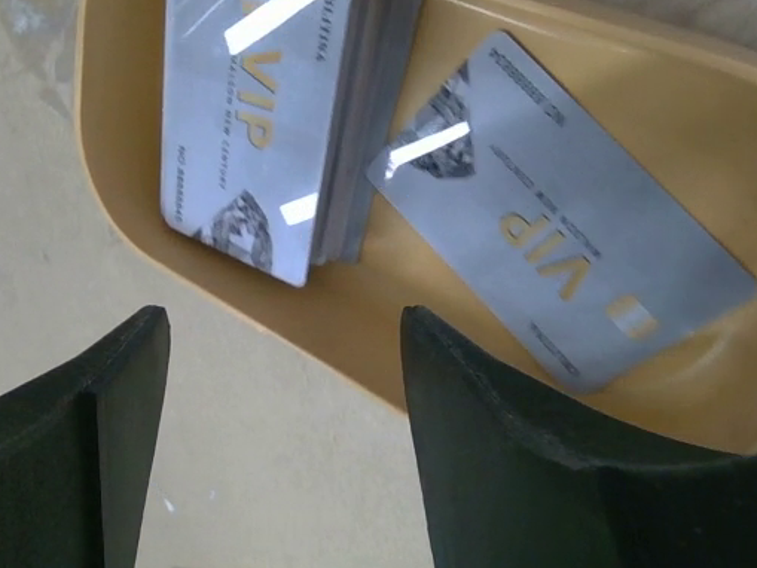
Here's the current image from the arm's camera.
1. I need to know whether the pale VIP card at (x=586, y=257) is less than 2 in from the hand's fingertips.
no
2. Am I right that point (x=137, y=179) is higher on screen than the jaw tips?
yes
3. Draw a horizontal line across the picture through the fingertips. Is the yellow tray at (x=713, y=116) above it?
yes
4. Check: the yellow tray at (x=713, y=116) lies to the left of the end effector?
no
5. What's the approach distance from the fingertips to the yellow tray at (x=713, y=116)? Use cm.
~3.0 cm
